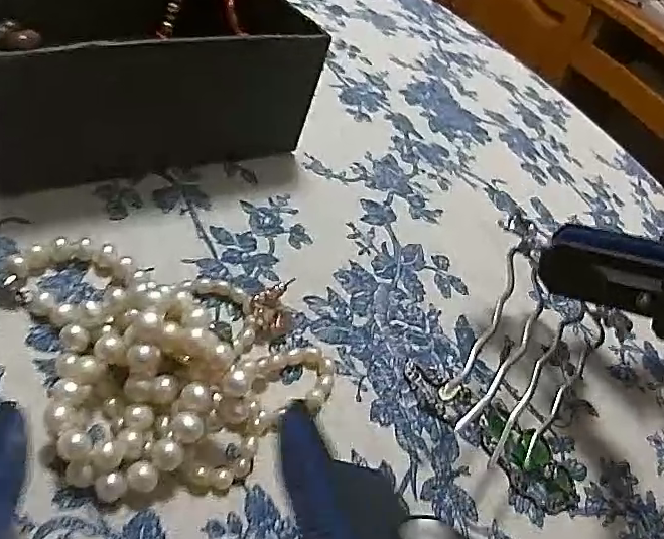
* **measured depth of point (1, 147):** 176 millimetres
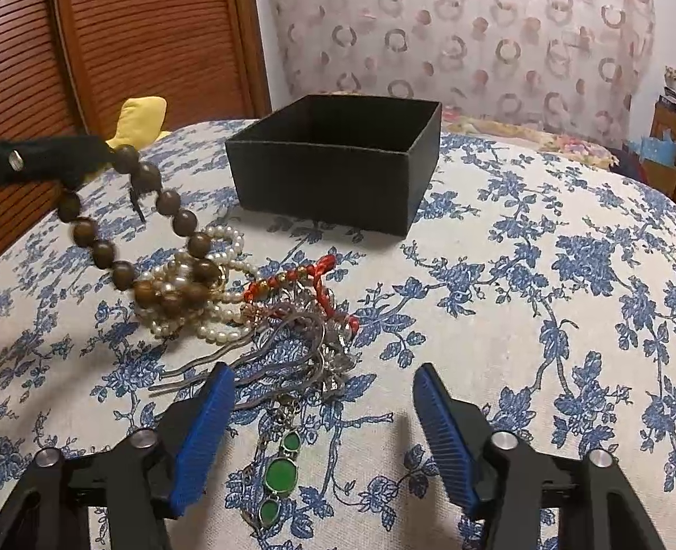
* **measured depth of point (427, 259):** 201 millimetres
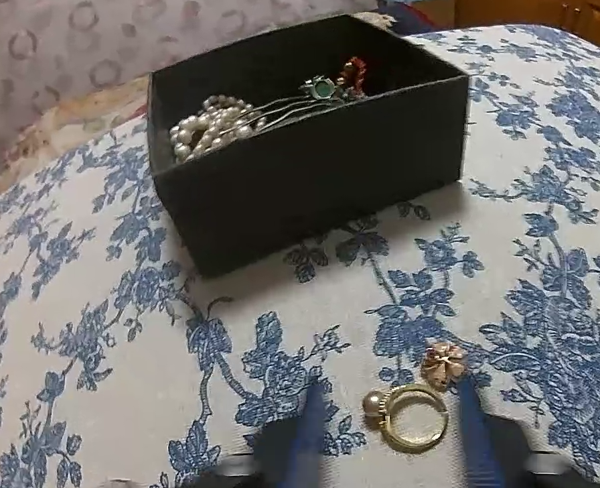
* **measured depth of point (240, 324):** 155 millimetres
